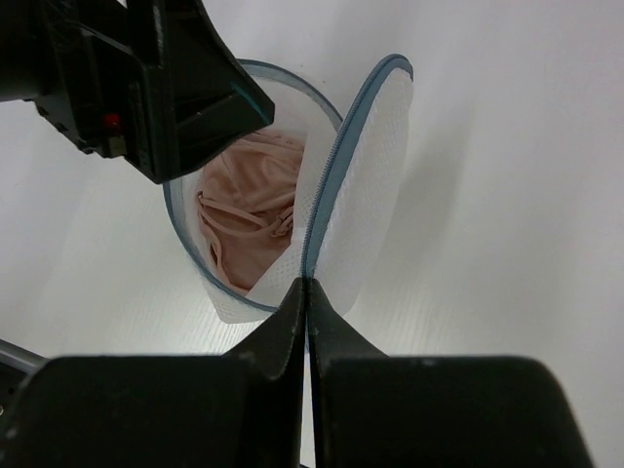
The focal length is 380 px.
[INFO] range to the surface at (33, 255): 38.6 centimeters
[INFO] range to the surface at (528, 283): 32.6 centimeters
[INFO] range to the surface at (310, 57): 37.5 centimeters
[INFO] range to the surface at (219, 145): 18.3 centimeters
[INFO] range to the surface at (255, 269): 31.5 centimeters
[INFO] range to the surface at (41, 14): 12.7 centimeters
